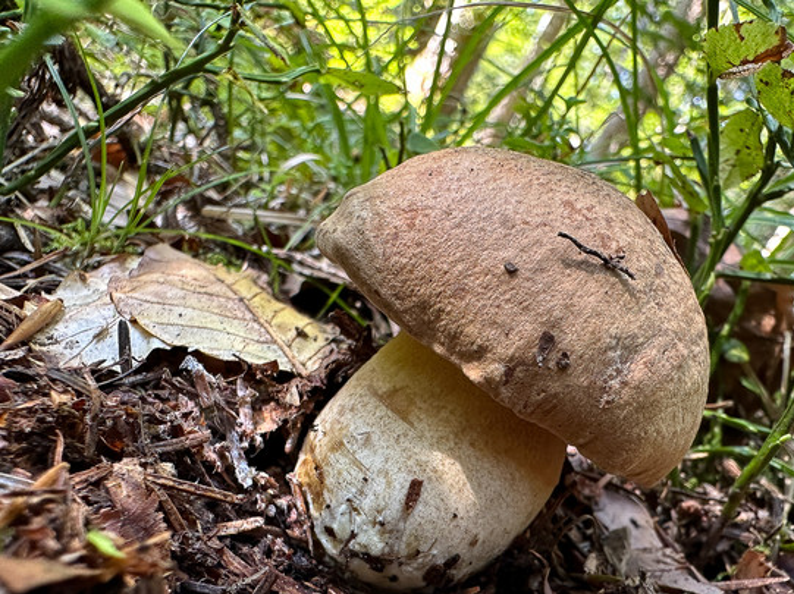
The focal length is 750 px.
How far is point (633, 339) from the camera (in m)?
0.153
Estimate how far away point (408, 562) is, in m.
0.167
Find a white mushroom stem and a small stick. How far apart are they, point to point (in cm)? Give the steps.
White mushroom stem: pixel (423, 473), depth ≈ 16.6 cm
Small stick: pixel (601, 255), depth ≈ 15.4 cm
Offset in the image plane ≈ 6.0 cm
Depth offset = 16.6 − 15.4 = 1.2 cm
Straight-line distance = √(offset in the image plane² + depth offset²) = √(6.0² + 1.2²) = 6.1 cm
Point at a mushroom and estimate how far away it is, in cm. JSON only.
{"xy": [495, 360], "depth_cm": 14.9}
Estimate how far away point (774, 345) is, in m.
0.270
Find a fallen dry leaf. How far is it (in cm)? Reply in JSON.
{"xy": [181, 316], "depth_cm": 19.2}
